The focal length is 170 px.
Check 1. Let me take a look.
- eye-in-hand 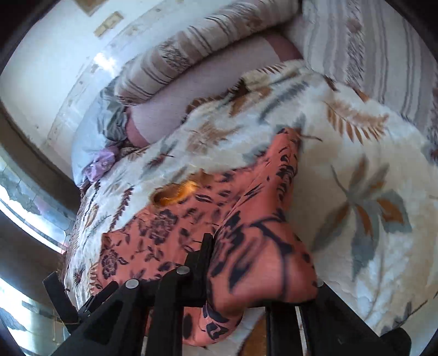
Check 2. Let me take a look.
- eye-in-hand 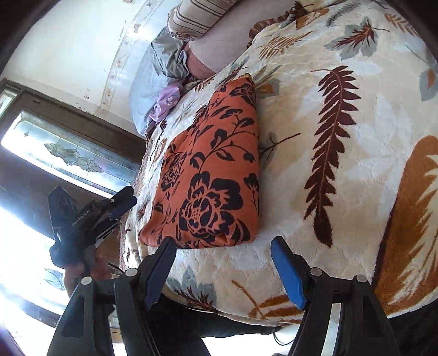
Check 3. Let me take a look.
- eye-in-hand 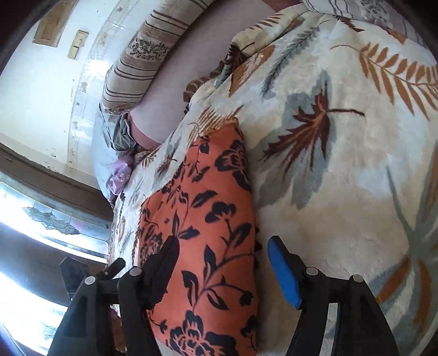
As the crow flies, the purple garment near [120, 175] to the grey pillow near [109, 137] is 20cm.
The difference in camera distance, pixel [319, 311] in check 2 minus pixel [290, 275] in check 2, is -3cm.
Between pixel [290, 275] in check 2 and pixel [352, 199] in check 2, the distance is 8cm.
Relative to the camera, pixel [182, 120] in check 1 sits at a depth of 59cm.
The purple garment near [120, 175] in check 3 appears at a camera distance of 64cm.
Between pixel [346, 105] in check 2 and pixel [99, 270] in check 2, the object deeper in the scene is pixel [99, 270] in check 2.
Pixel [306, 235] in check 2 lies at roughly 12cm from the camera.
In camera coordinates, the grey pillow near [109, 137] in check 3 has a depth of 63cm.
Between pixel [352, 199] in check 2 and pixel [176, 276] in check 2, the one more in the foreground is pixel [352, 199] in check 2.
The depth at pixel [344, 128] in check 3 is 12cm.
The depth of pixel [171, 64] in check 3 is 38cm.
